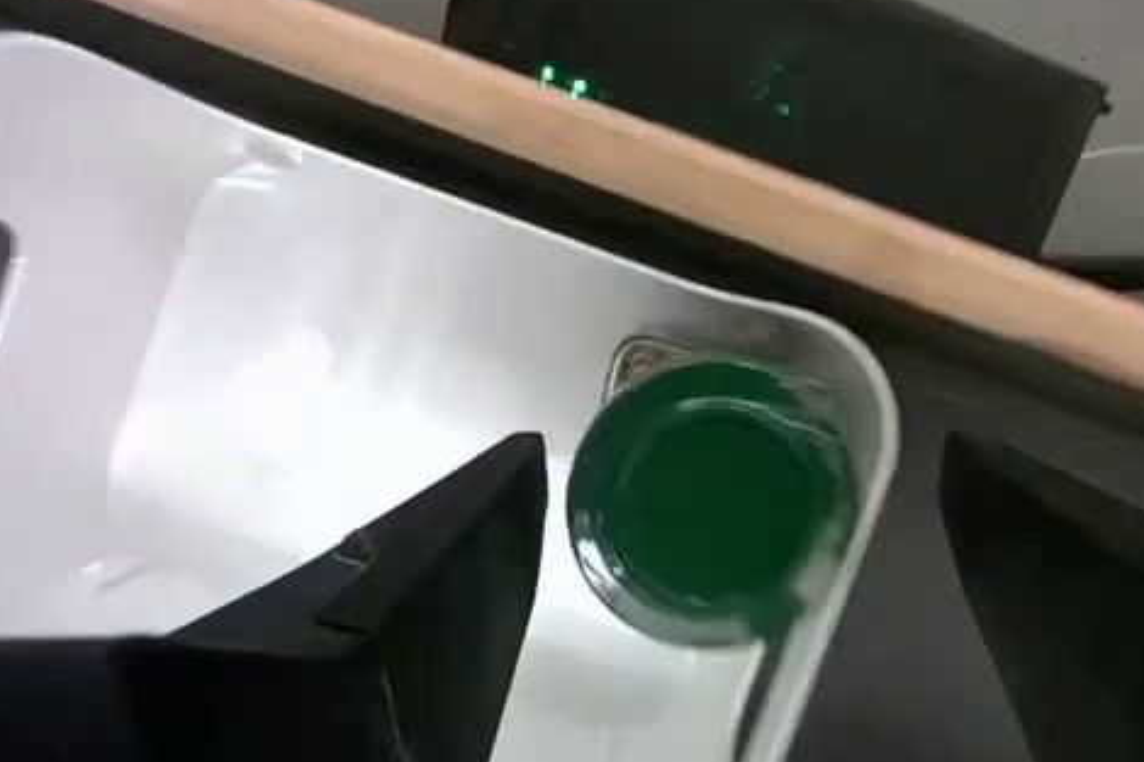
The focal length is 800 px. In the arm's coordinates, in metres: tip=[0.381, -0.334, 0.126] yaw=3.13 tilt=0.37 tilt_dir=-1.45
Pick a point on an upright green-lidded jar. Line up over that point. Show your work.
Upright green-lidded jar: at (709, 505)
Spot straight below the gripper: (760, 461)
Error right in the picture ~ -0.007 m
Error up in the picture ~ -0.007 m
Picture right, in the arm's axes = (cos(yaw), sin(yaw)) = (cos(3.13), sin(3.13)) = (-1.000, 0.012)
Picture up, in the arm's axes = (-sin(yaw), cos(yaw)) = (-0.012, -1.000)
Move = error right * picture right + error up * picture up = -0.007 * (-1.000, 0.012) + (-0.007) * (-0.012, -1.000) = (0.007, 0.007) m
Target = tip + move = (0.381, -0.334) + (0.007, 0.007) = (0.388, -0.327) m
Length of the move = sqrt(0.007**2 + 0.007**2) = 0.010 m
Lined up before the move (within 0.02 m)? 0.010 < 0.02, so yes
